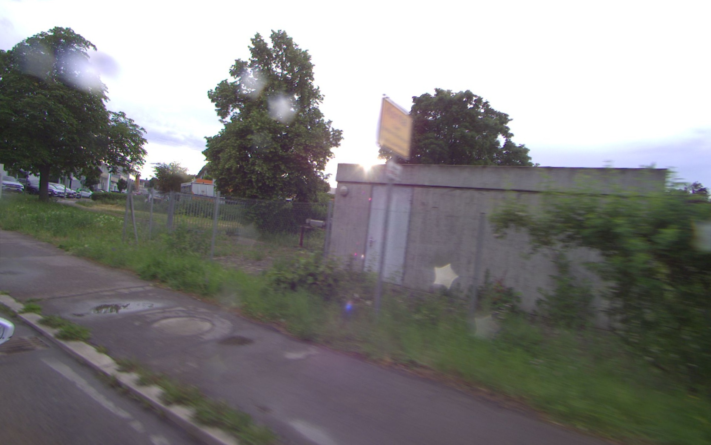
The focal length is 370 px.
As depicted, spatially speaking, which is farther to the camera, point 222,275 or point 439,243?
point 439,243

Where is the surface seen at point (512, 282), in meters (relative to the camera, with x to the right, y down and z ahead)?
(3.50, 1.09, 8.22)

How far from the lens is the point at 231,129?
19.9 m

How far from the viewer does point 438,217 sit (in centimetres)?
918

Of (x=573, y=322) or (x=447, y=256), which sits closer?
(x=573, y=322)

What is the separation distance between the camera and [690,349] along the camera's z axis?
13.2ft

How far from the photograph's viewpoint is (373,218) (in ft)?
33.4

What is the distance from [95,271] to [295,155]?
14.1 m

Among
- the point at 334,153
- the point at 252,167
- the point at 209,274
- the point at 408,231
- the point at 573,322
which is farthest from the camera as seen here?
the point at 334,153

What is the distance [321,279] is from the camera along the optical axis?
6.27 metres

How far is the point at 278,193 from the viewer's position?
2069cm

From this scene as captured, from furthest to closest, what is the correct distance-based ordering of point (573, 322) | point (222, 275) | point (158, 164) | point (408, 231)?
point (158, 164)
point (408, 231)
point (573, 322)
point (222, 275)

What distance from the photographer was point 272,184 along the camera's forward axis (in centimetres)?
1993

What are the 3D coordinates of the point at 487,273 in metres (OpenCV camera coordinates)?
(3.00, 0.90, 8.40)

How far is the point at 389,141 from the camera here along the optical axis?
4.93 meters

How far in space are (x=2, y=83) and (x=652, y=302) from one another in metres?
32.1

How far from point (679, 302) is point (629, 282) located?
0.53 metres

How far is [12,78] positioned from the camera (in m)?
19.9

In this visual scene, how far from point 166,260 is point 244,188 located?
14.8 metres

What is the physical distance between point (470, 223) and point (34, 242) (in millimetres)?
10433

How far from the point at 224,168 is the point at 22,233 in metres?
10.8

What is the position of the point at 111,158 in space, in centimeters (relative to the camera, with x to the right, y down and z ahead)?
(-1759, -508, 2615)

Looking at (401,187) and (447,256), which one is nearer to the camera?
(447,256)
